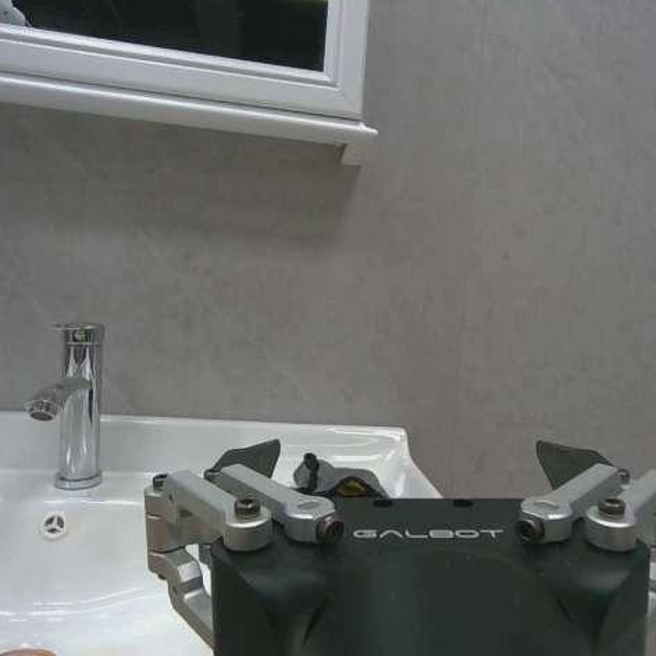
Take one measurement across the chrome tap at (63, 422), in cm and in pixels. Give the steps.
Physical span ≈ 19.2 cm
Edges: (62, 488), (65, 324)
Apparent span = √((65 − 62)² + (488 − 324)²) = 164 px
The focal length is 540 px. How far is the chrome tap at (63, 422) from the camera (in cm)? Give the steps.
Distance = focal length × physical span ÷ apparent span = 540 × 19.2 ÷ 164 = 63.2 cm
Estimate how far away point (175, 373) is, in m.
0.720
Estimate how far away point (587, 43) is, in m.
0.795
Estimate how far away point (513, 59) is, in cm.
77.5
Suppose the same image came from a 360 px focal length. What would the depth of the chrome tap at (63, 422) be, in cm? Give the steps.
Distance = focal length × physical span ÷ apparent span = 360 × 19.2 ÷ 164 = 42.1 cm
